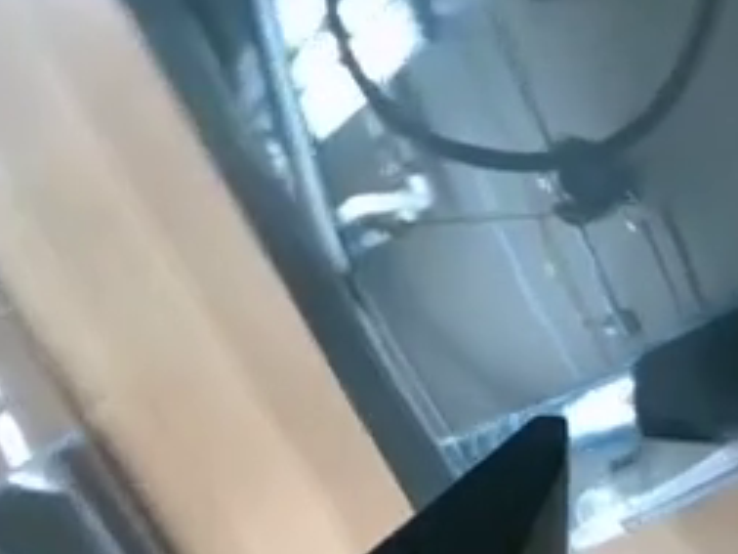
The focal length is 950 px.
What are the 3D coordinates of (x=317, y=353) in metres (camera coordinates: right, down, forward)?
(-0.009, 0.015, 0.199)

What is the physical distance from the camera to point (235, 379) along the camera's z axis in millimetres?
231

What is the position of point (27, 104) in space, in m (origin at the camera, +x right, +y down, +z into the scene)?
(-0.078, -0.041, 0.251)

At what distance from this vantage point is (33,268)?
288mm

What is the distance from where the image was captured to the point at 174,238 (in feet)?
0.74

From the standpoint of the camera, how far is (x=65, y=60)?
22.8 cm

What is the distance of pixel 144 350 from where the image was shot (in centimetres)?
25.8

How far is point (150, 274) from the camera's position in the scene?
23.9 centimetres

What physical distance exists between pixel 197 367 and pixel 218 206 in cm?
5.1

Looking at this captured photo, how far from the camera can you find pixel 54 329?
0.29 meters

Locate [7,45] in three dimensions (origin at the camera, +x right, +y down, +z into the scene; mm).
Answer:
(-81, -53, 247)

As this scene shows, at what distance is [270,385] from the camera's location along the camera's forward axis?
0.22m

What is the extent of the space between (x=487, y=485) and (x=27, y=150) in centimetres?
20.7

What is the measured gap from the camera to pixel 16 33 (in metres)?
0.24
